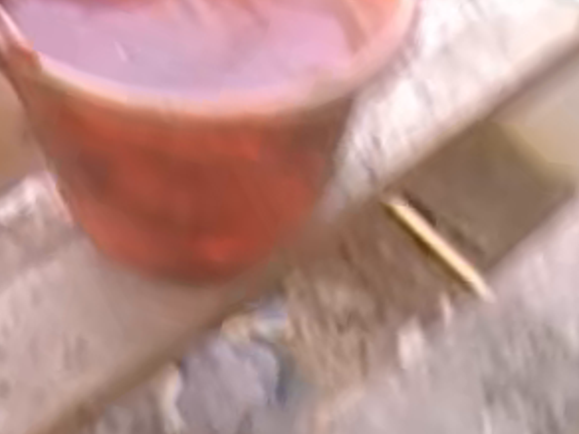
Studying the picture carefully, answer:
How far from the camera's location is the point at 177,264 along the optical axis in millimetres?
678

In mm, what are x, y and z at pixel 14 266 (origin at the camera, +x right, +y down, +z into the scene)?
(-160, 29, 692)

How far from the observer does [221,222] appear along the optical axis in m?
0.65

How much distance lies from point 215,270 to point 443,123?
216 mm

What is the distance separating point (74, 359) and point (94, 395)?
0.02 meters

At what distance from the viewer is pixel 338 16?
650 mm

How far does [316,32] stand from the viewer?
641mm

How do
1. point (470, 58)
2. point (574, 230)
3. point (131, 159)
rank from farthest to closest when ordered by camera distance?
point (470, 58), point (574, 230), point (131, 159)

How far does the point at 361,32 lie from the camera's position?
61.2cm

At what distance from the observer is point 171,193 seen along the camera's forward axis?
2.044 ft

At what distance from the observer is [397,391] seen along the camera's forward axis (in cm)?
62.3

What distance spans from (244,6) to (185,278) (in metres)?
0.16

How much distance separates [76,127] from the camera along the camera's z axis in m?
0.60

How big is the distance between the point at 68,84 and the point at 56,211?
16.1 centimetres

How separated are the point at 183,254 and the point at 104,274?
0.172 ft

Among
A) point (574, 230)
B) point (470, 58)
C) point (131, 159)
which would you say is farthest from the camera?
point (470, 58)

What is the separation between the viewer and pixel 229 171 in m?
0.61

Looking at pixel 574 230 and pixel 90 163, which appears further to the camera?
pixel 574 230

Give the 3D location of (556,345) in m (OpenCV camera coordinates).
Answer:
(0.135, 0.065, 0.628)

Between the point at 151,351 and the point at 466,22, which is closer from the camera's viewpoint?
the point at 151,351

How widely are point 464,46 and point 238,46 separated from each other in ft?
0.87

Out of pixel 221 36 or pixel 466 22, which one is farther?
pixel 466 22

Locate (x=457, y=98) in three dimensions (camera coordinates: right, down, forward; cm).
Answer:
(11.4, -8.2, 83.5)
